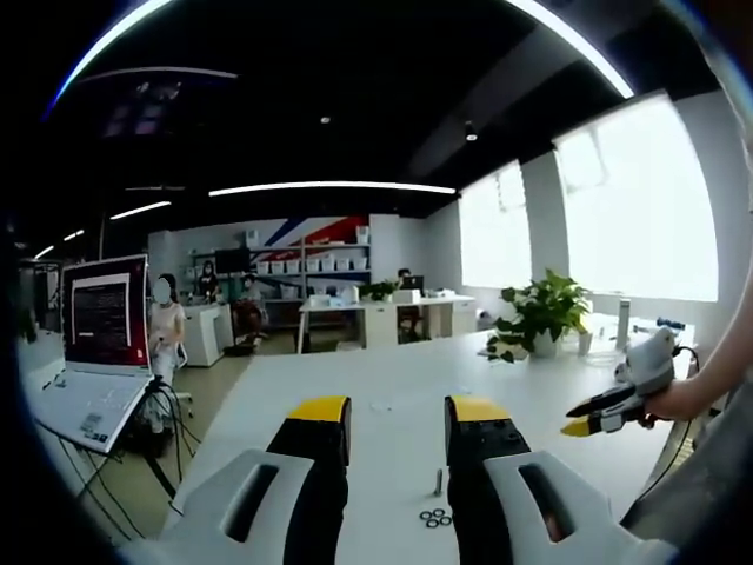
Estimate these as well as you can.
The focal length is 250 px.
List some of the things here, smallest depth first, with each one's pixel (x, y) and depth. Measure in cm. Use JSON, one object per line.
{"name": "green potted plant", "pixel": [551, 306], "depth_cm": 83.6}
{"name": "white cabinet", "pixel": [380, 330], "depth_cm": 314.4}
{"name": "green potted plant", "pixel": [382, 291], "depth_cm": 347.2}
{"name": "laptop", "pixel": [410, 281], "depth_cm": 390.9}
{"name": "white storage bin", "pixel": [262, 267], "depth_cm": 412.0}
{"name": "white storage bin", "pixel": [278, 267], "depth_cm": 420.7}
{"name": "white storage bin", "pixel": [288, 292], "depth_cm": 425.0}
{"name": "white storage bin", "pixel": [312, 265], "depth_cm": 439.0}
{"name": "white storage bin", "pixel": [328, 263], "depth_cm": 448.7}
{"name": "white storage bin", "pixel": [344, 264], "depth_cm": 457.6}
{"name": "white storage bin", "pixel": [362, 232], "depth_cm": 470.4}

